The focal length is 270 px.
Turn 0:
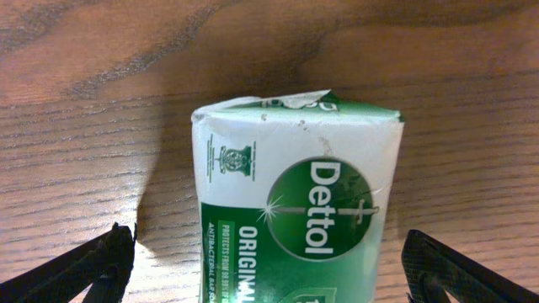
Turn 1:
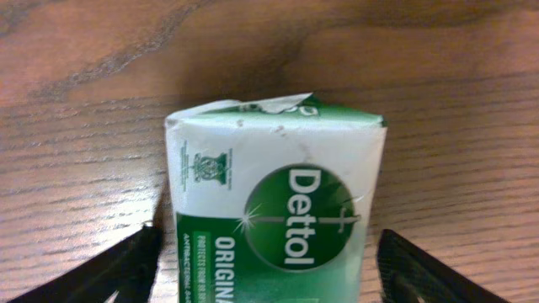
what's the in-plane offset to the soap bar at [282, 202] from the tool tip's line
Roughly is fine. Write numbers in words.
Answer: right zero centimetres / up three centimetres
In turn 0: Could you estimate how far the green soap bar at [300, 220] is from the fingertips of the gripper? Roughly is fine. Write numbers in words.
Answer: three centimetres
